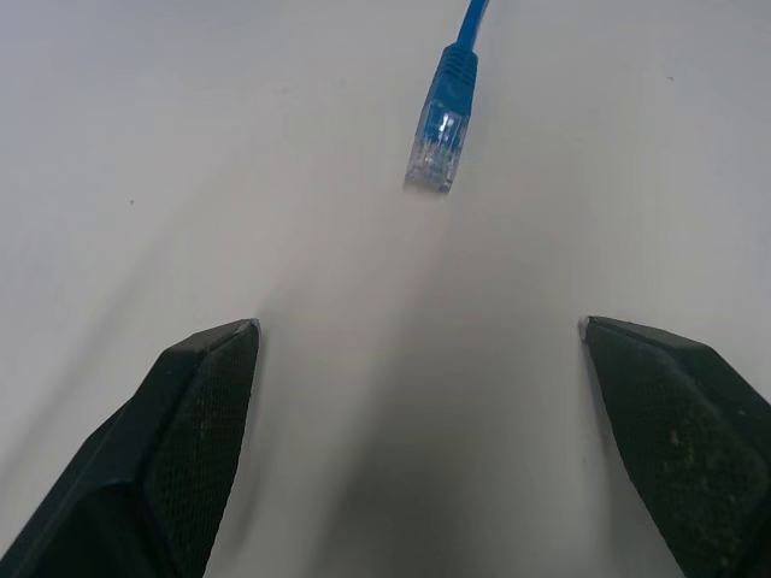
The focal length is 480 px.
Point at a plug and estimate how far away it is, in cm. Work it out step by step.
Position in the image: (443, 127)
Edges: (426, 189), (462, 46)
Apparent size = sqrt((462 - 426)^2 + (189 - 46)^2) = 147 px
Physical size: about 3.6 cm
Depth = focal length * physical size / apparent size = 480 * 3.6 / 147 = 11.8 cm
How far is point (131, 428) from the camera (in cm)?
6.2
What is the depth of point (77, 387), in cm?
10.4
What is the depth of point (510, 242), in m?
0.109
